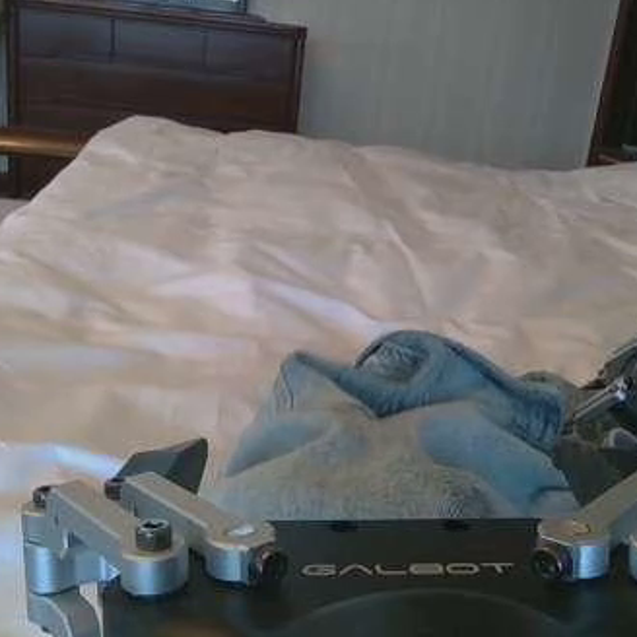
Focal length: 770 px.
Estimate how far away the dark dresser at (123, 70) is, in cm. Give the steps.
True size: about 112.2 cm
Endpoints: (9, 61), (299, 85)
Apparent size = sqrt((299 - 9)^2 + (85 - 61)^2) = 291 px
Depth = focal length * true size / apparent size = 770 * 112.2 / 291 = 296.9 cm
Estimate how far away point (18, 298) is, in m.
0.602
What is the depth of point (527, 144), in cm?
386.7
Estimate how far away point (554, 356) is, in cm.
66.7
